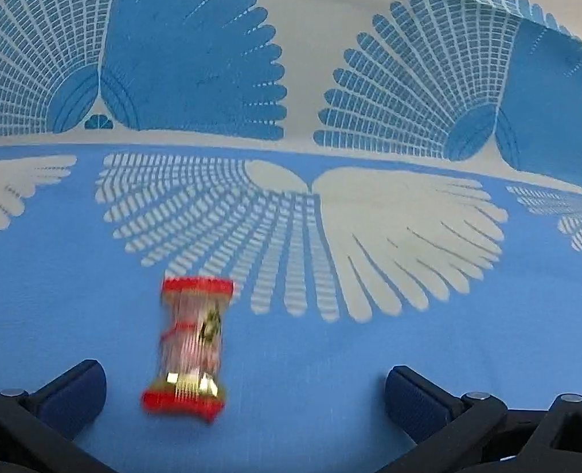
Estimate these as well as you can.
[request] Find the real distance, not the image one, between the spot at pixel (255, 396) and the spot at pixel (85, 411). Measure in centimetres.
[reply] 6cm
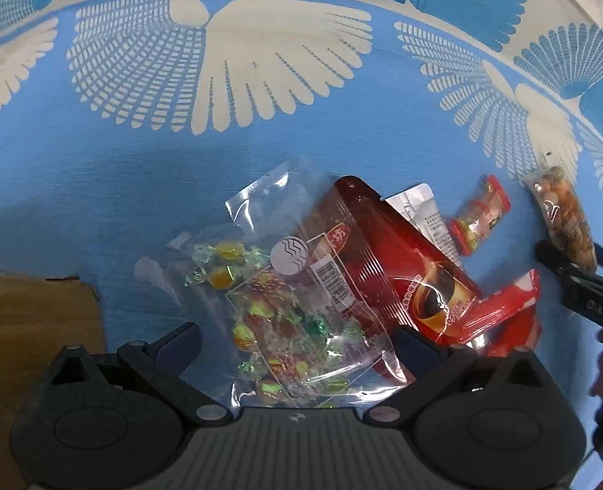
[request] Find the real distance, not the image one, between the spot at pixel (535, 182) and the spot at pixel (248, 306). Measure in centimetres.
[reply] 25cm
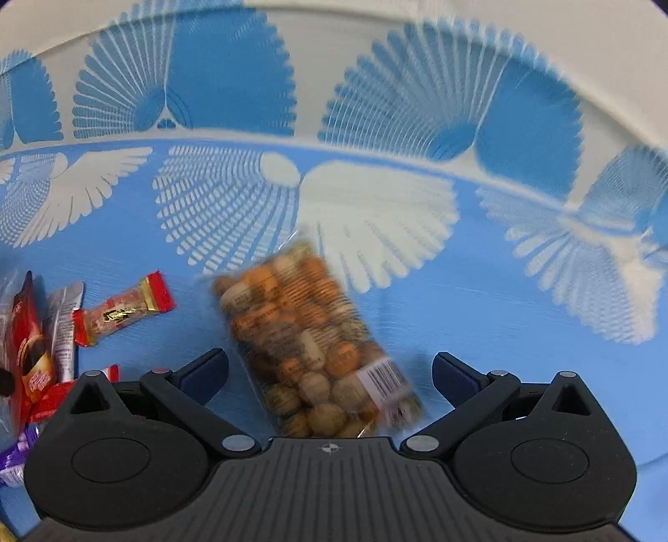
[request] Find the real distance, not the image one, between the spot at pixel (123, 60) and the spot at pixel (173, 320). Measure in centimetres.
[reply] 27cm
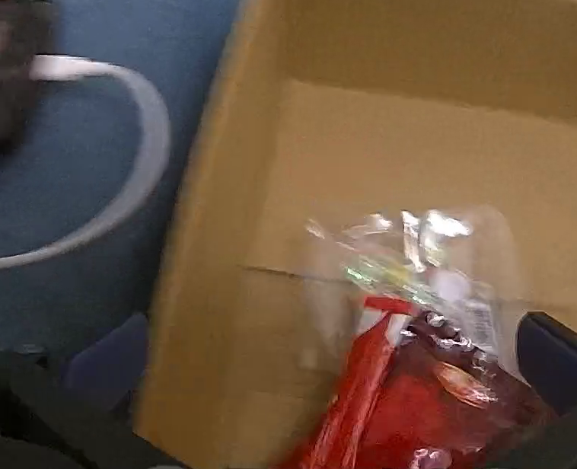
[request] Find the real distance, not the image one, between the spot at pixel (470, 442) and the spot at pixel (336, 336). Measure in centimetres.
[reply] 8cm
